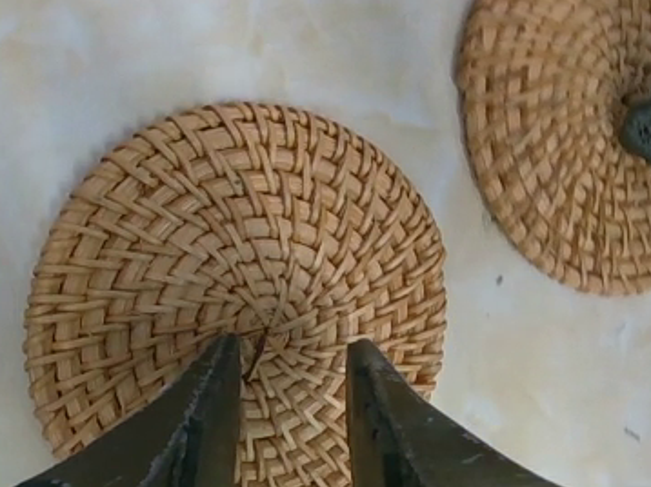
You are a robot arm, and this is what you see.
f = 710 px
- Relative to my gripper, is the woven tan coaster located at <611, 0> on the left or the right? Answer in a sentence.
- That's right.
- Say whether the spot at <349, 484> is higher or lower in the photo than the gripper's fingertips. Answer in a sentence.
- The spot at <349, 484> is lower in the photo.
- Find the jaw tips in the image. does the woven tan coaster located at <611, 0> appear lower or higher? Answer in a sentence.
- In the image, the woven tan coaster located at <611, 0> appears higher than the jaw tips.
